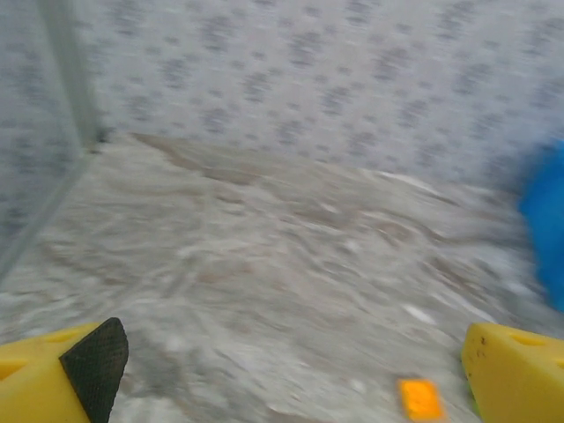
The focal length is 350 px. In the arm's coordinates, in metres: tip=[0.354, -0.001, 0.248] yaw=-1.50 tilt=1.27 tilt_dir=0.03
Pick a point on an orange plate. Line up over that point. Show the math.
Orange plate: pixel (419, 394)
Going straight down, the gripper lands: below the picture
Offset right in the picture ≈ 0.153 m
Offset up in the picture ≈ 0.073 m
Picture right, in the arm's axes = (cos(yaw), sin(yaw)) = (cos(-1.50), sin(-1.50)) = (0.071, -0.997)
Picture up, in the arm's axes = (-sin(yaw), cos(yaw)) = (0.997, 0.071)
Move = offset right × picture right + offset up × picture up = 0.153 × (0.071, -0.997) + 0.073 × (0.997, 0.071) = (0.084, -0.147) m
Goal = tip + move = (0.354, -0.001) + (0.084, -0.147) = (0.438, -0.148) m
Length of the move = √(0.084² + (-0.147)²) = 0.169 m
Lined up before moving (within 0.02 m)? 0.169 ≥ 0.02, so no
